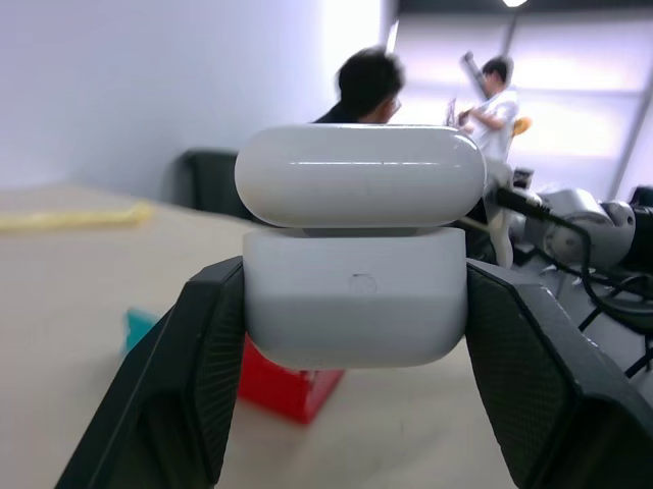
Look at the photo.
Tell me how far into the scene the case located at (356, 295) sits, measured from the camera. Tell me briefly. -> The depth of the case located at (356, 295) is 8.5 centimetres.
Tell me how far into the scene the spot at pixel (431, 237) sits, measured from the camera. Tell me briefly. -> The depth of the spot at pixel (431, 237) is 8.8 centimetres.
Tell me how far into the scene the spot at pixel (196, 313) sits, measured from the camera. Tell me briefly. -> The depth of the spot at pixel (196, 313) is 7.0 centimetres.
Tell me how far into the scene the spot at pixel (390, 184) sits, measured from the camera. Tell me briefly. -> The depth of the spot at pixel (390, 184) is 8.2 centimetres.
